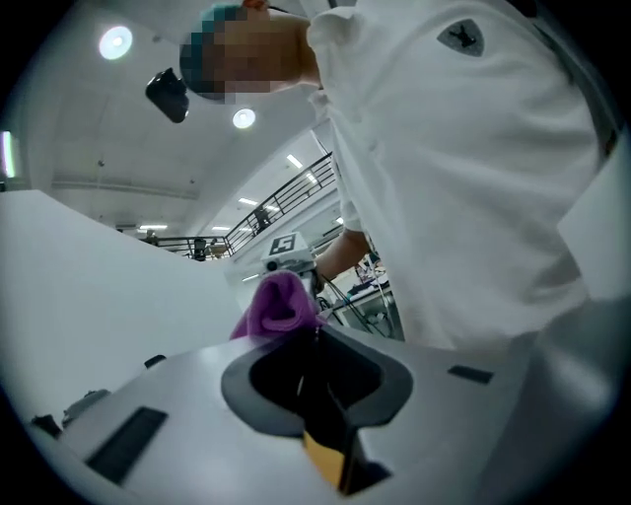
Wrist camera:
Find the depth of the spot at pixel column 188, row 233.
5.89 meters
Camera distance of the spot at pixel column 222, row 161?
4.00 meters
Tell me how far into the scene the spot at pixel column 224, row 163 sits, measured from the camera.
4.07 meters
